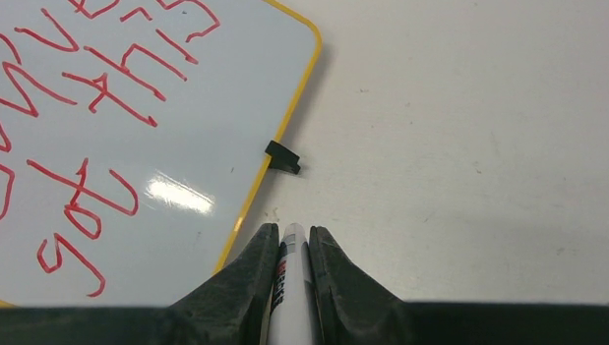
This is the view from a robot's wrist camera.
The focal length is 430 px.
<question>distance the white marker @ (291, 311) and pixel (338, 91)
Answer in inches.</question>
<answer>14in</answer>
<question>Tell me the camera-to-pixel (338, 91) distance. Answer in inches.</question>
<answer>17in</answer>
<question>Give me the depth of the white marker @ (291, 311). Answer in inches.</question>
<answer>4in</answer>
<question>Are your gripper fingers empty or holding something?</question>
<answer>My gripper fingers are holding a slim white object between them.</answer>
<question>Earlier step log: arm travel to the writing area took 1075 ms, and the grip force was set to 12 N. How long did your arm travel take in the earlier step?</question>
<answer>1075 ms</answer>
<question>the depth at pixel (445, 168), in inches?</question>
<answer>15in</answer>
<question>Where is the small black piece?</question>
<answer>The small black piece is on the yellow edge of the white board.</answer>
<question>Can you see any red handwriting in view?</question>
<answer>Yes, there is.</answer>
